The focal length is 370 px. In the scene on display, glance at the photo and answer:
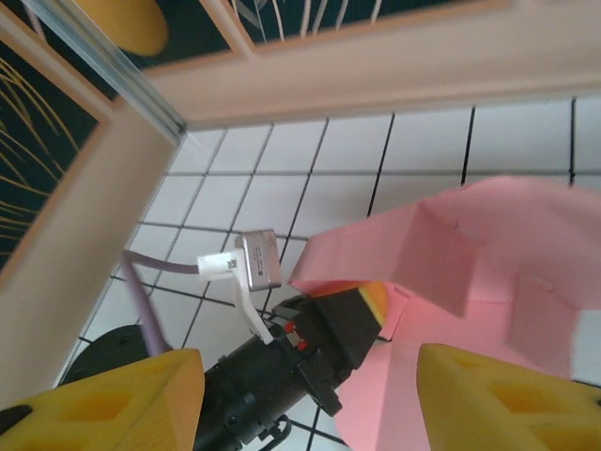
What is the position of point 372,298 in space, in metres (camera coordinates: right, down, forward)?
(0.055, 0.052, 0.282)

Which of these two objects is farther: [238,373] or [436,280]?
[238,373]

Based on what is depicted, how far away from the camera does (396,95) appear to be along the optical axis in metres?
0.514

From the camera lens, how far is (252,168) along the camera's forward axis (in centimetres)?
57.5

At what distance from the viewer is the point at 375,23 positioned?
0.437m

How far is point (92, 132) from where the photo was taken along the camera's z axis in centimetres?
62.8

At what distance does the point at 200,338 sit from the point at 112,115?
443mm

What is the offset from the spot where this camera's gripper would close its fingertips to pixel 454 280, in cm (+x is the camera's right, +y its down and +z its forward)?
(6.1, -1.3, 6.0)

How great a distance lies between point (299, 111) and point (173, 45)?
0.723 feet

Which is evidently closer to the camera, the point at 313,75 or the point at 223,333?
the point at 223,333

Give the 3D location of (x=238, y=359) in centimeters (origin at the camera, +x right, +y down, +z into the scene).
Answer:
(-4.3, 8.9, 25.5)

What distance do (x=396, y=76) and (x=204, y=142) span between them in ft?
1.147

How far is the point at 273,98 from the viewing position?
607 mm

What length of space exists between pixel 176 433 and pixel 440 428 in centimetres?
5.6

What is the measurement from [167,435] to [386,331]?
11.45 inches

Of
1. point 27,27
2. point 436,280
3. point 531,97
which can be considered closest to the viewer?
point 436,280

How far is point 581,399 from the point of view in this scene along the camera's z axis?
6.3 centimetres

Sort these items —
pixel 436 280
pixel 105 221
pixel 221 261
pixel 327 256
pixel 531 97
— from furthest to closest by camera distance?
1. pixel 105 221
2. pixel 531 97
3. pixel 221 261
4. pixel 327 256
5. pixel 436 280

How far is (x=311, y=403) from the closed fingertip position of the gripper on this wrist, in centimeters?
30.9

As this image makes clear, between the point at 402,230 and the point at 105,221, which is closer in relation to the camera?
the point at 402,230

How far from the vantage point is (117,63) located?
0.631m

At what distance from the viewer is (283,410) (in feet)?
0.818

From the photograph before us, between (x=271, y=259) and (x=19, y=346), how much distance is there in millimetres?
519

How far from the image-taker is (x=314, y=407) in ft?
1.203

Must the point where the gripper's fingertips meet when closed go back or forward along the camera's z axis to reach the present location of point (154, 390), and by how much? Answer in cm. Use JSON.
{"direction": "back", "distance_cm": 2.4}

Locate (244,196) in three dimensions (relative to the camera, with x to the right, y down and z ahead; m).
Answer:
(-0.083, -0.049, 0.555)

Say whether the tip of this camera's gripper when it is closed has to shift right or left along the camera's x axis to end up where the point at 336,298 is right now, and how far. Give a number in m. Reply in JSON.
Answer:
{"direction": "right", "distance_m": 0.024}
